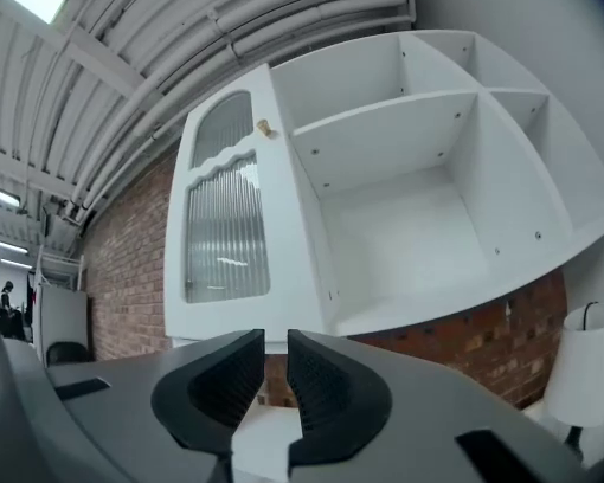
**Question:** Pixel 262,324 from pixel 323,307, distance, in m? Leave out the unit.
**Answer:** 0.08

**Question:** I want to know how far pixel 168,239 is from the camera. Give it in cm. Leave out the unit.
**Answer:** 31

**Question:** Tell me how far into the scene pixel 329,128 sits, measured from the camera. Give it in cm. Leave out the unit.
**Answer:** 28

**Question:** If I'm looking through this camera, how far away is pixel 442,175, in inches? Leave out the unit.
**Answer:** 16

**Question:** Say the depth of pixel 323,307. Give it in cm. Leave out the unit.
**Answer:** 21

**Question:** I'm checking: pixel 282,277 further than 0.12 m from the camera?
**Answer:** yes

